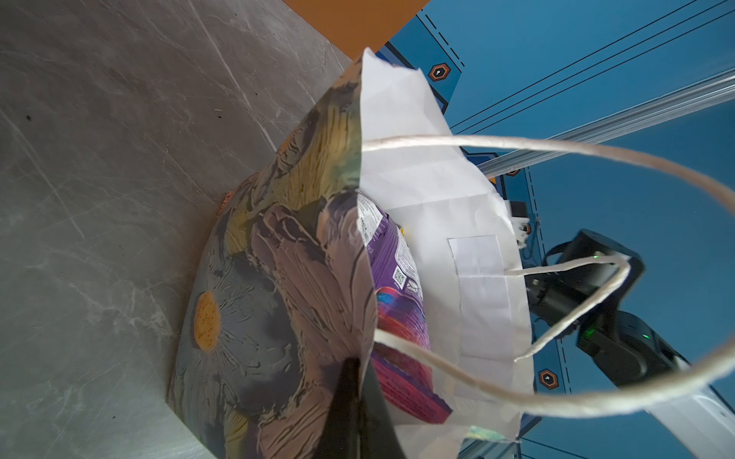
How far away from the viewer does pixel x=594, y=90 sit?
Answer:
The depth is 0.603 metres.
What distance separates pixel x=330, y=44 from the camera?
Answer:
It's about 0.499 metres away.
Which lies at a shorter distance from the camera: pixel x=623, y=105 or pixel x=221, y=405?
Answer:
Pixel x=221, y=405 is in front.
I'd like the distance from the camera to pixel x=663, y=58.
Answer:
Somewhere near 0.525 metres.
How far does pixel x=185, y=379 lie from the point of view of this shot?
Answer:
Depth: 0.202 metres.
At what distance from the camera does pixel x=244, y=126 appear?
Answer:
The camera is 0.345 metres from pixel x=244, y=126.
Find the distance between pixel x=221, y=405 and pixel x=185, y=379.
Answer:
0.077 metres or so.
Give the 3D distance separating pixel x=623, y=105 and pixel x=663, y=58.
Answer:
Best guess: 0.137 metres.
